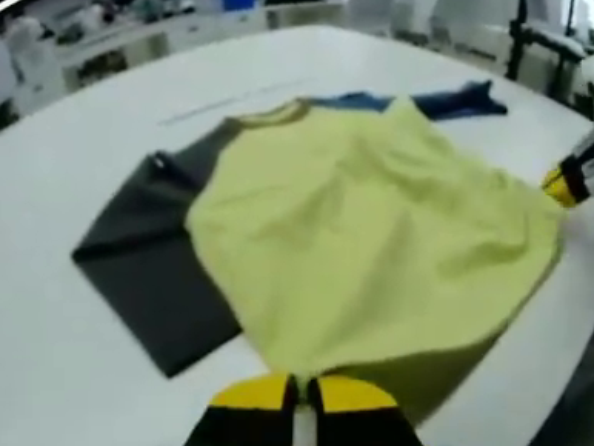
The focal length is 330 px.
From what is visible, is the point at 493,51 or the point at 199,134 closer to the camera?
the point at 199,134

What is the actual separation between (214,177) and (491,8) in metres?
4.961

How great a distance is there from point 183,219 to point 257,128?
18.4 cm

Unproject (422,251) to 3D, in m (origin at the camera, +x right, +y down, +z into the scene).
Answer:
(0.096, 0.021, 0.237)

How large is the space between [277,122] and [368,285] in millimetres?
284

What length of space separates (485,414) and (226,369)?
0.527 ft

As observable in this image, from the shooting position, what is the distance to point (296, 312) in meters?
0.209

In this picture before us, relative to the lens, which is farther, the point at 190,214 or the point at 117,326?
the point at 190,214

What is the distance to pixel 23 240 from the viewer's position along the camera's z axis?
11.42 inches

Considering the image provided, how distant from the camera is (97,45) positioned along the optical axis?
1974mm

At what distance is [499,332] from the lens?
0.183 metres

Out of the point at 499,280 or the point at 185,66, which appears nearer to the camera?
the point at 499,280

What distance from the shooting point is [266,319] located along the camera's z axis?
205 mm

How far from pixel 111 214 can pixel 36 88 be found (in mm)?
2105

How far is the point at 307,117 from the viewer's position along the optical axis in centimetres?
43.1

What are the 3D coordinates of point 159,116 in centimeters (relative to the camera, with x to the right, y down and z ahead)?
(-23.4, -18.4, 50.2)

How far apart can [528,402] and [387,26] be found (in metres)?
2.914

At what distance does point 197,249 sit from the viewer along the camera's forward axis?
259 millimetres

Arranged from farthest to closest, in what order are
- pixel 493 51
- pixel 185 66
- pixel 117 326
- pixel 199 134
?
pixel 493 51 → pixel 185 66 → pixel 199 134 → pixel 117 326

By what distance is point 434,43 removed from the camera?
2978 millimetres

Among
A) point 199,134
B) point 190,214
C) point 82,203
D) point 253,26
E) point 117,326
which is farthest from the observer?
point 253,26

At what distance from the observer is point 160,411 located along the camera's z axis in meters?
0.161

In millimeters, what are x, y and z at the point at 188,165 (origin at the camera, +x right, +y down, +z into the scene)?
(-123, -66, 354)
